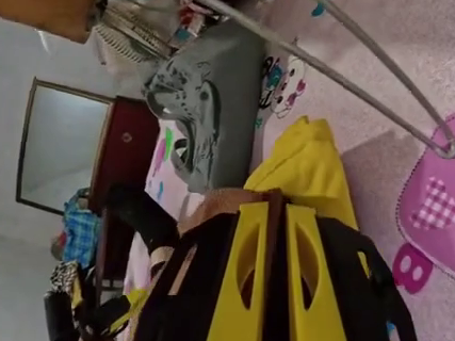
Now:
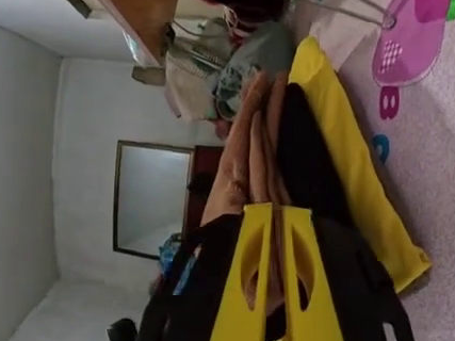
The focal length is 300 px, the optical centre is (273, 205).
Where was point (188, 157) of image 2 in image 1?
[106, 107]
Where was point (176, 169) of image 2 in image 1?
[91, 118]
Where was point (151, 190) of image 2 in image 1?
[62, 136]
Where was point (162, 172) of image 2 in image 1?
[76, 118]
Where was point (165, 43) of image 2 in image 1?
[93, 15]
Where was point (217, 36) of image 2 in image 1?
[164, 10]
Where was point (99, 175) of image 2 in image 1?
[8, 116]
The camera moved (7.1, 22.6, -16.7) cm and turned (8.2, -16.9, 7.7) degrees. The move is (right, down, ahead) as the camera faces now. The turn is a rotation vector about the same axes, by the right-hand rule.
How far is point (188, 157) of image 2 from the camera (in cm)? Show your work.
Same point in image 1: (106, 107)
Lens distortion: too large to triangulate
Depth by eye: about 480.8 cm
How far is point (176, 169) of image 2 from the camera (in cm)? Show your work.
Same point in image 1: (91, 118)
Lens distortion: too large to triangulate
Depth by eye: about 492.7 cm
